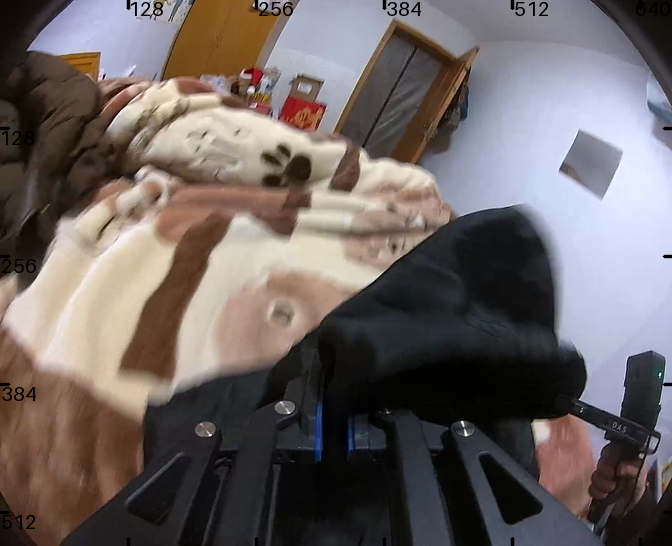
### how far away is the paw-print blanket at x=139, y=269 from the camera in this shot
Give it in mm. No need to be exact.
approximately 289 mm

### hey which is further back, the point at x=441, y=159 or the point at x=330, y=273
the point at x=441, y=159

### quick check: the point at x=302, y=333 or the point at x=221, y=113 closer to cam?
the point at x=302, y=333

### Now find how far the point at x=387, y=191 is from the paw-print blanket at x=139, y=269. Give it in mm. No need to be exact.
approximately 650 mm

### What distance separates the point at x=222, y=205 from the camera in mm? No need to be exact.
approximately 456 mm

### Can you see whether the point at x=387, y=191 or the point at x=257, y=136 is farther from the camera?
the point at x=387, y=191

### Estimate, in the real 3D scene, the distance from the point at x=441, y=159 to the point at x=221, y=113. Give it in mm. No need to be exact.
approximately 2306 mm

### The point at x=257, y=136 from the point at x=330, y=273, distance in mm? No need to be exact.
approximately 355 mm

